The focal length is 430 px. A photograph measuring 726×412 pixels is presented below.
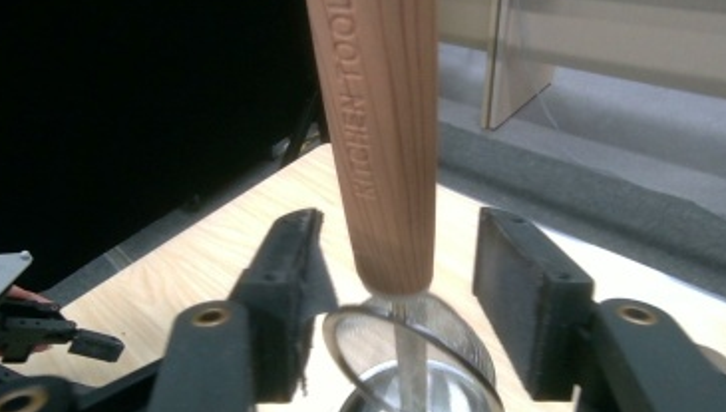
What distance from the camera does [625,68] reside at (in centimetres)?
145.3

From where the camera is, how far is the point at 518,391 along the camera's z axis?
0.366 m

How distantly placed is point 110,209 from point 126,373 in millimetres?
860

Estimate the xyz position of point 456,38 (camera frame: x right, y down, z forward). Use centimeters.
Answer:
(39.4, -70.6, 183.7)

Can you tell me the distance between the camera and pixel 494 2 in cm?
161.2

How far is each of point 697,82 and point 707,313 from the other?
1.262 m

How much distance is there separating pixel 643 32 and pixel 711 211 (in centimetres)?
63.9

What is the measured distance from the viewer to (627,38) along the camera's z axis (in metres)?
1.401

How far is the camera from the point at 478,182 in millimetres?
1713

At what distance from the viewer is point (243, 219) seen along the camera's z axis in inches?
22.87

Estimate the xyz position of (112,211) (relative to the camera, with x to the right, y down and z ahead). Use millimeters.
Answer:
(-674, 16, 1150)

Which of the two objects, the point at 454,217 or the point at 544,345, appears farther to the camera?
the point at 454,217

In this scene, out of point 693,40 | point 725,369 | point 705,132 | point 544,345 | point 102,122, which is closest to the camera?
point 544,345

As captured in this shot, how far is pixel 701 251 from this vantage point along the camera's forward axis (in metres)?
1.328

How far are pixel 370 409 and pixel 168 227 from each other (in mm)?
1460

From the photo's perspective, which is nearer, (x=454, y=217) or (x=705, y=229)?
(x=454, y=217)

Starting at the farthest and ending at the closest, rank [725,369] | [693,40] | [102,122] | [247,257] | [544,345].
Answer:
[693,40], [102,122], [247,257], [725,369], [544,345]

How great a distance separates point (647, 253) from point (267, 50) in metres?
1.345

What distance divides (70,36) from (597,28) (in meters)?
1.517

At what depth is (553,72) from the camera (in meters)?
2.249

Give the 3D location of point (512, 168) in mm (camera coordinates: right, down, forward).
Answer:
(601, -152, 1751)

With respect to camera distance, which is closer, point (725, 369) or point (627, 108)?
point (725, 369)

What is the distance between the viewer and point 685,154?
1.699m
